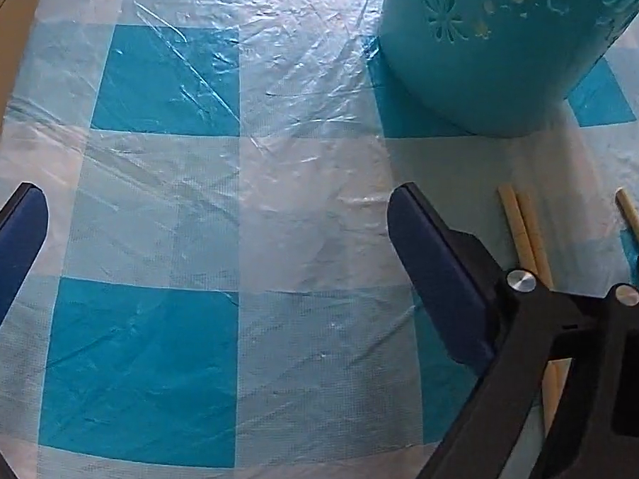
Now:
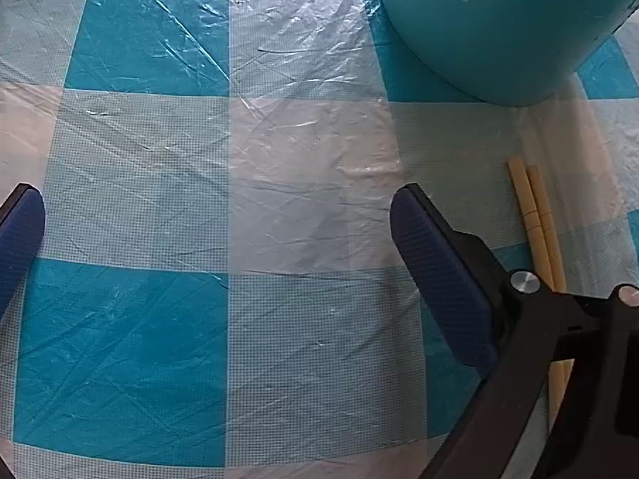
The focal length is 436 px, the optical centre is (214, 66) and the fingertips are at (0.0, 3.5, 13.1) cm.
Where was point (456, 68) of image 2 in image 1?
[448, 104]
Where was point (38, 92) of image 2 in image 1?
[67, 132]
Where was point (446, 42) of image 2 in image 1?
[438, 81]
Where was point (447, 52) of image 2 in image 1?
[439, 90]
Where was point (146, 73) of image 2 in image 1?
[165, 116]
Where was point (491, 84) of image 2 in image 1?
[481, 118]
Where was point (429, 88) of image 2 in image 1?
[424, 124]
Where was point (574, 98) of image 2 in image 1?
[566, 127]
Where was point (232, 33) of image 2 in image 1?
[242, 79]
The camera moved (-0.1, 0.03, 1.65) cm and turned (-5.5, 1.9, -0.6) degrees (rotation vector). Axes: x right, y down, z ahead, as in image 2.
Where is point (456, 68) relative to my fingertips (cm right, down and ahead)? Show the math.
Match in image 1: (448, 104)
Lens distortion: large, but it mostly cancels out here
With the camera's turn undone = (448, 104) rotated by (5.5, -1.9, 0.6) degrees = (429, 64)
Disparity in x = 429 − 456 = -27 px
Pixels from centre = 429 − 214 = 215 px
Depth = (focal length × move right − pixels from centre × move ahead) ÷ disparity = (436 × (-0.1) − 215 × 1.65) ÷ (-27) = (-43.6 − 354.75) ÷ (-27) = -398.35 ÷ (-27) = 14.8 cm
Right of the camera ≈ 9.2 cm
Down from the camera ≈ 0.1 cm
From the fingertips = (right, down, depth) − fingertips = (9.2, 0.1, 14.8) − (0.0, 3.5, 13.1) = (9.2, -3.4, 1.7) cm
Would closing now pinch that exact spot? no
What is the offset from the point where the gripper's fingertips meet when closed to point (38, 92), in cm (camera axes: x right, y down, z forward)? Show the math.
Match in image 1: (67, 132)
Lens distortion: too large to triangulate
Depth ≈ 13.8 cm
Right of the camera ≈ -5.9 cm
Down from the camera ≈ 0.9 cm
From the fingertips = (right, down, depth) − fingertips = (-5.9, 0.9, 13.8) − (0.0, 3.5, 13.1) = (-5.9, -2.6, 0.7) cm
Would closing now pinch that exact spot? no
